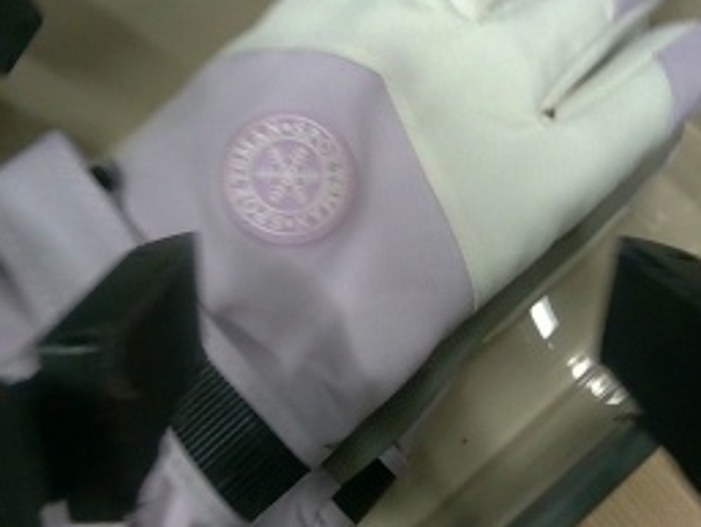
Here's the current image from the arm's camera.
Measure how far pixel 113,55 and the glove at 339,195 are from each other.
approx. 119mm
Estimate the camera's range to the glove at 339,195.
approx. 132mm
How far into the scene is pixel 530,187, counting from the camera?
approx. 132mm
